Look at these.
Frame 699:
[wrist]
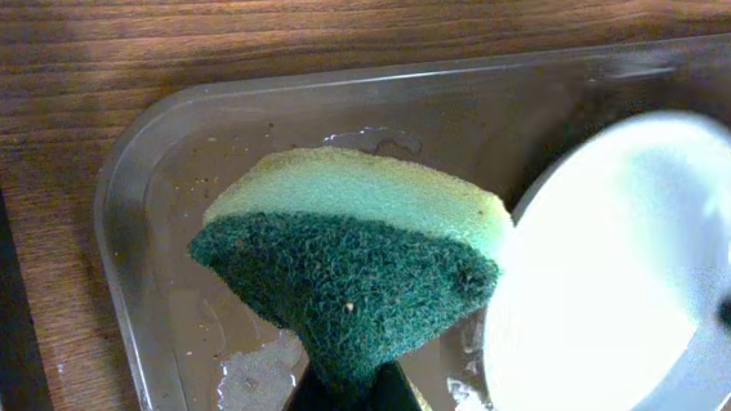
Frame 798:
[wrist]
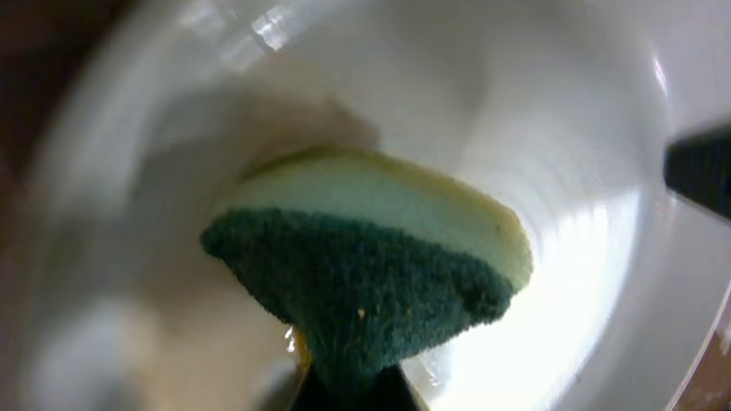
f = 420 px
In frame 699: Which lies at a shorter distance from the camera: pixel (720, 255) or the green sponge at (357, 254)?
The green sponge at (357, 254).

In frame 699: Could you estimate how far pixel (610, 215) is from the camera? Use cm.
22.6 cm.

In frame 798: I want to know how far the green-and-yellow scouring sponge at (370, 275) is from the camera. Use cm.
7.5 cm.

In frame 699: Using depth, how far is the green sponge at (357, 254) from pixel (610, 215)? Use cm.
20.1 cm.

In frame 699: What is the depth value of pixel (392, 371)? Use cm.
7.5 cm.

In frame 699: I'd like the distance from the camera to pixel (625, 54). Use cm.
21.3 cm.

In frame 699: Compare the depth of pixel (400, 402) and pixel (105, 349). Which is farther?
Pixel (105, 349).

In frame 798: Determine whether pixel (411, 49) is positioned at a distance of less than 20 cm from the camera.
Yes.

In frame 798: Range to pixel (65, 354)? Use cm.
8.3 cm.

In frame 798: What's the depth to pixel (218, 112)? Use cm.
8.4 cm.

